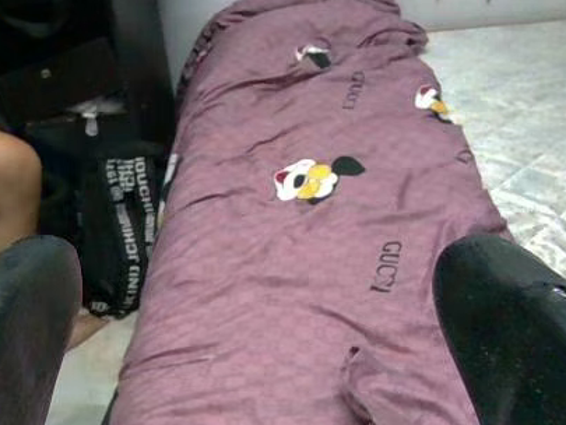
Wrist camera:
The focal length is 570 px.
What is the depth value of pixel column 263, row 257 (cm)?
About 68.2 cm.

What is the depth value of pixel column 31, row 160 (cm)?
About 87.1 cm.

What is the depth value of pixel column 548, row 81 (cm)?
About 109.0 cm.

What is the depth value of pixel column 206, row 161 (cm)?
About 89.2 cm.

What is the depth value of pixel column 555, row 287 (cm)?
About 7.8 cm.

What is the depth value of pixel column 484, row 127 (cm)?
About 95.5 cm.

